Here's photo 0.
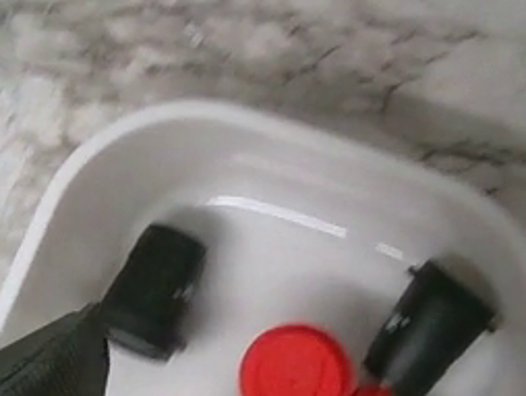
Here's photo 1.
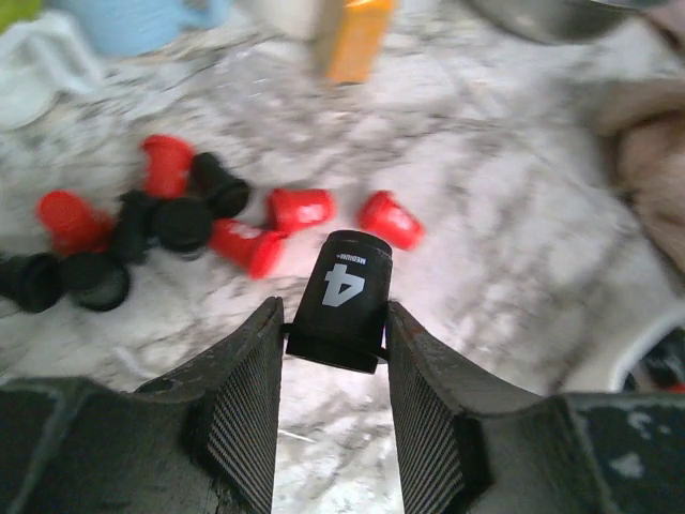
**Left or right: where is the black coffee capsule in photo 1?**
Left

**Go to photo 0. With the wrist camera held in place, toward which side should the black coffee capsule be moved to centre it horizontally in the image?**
Left

